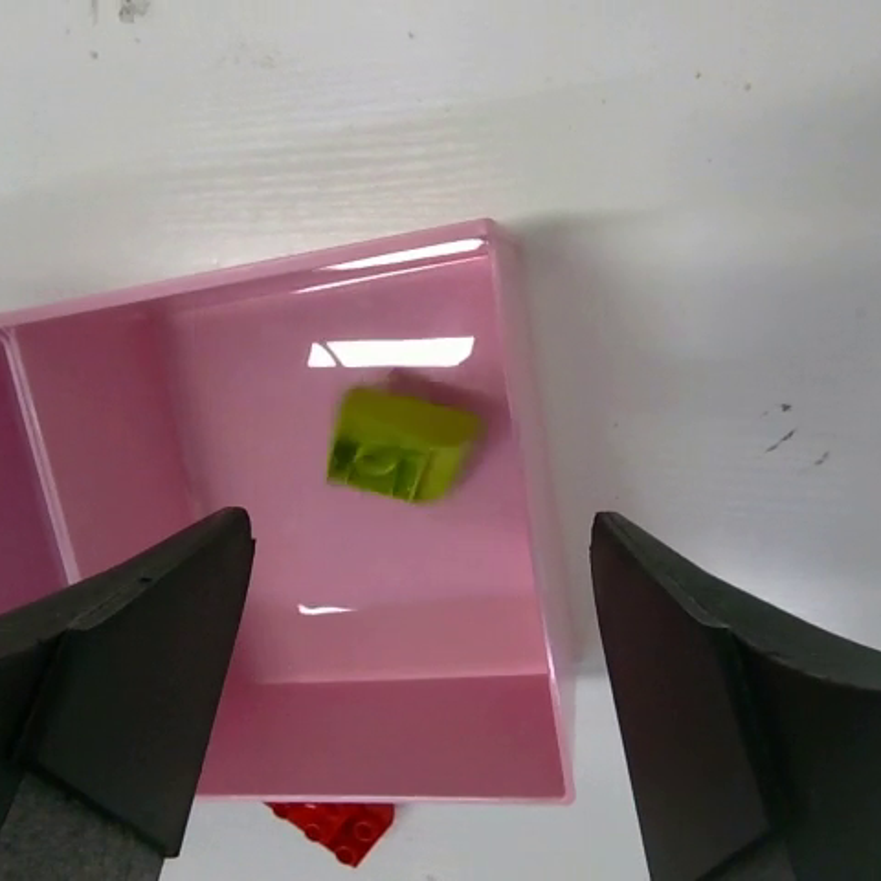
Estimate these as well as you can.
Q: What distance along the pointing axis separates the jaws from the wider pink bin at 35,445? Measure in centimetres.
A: 5.7 cm
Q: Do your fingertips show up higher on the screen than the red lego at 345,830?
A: yes
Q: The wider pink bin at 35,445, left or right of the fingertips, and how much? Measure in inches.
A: left: 4.8 in
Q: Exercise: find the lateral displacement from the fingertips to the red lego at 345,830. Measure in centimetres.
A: left: 3.5 cm
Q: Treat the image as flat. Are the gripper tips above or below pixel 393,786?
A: above
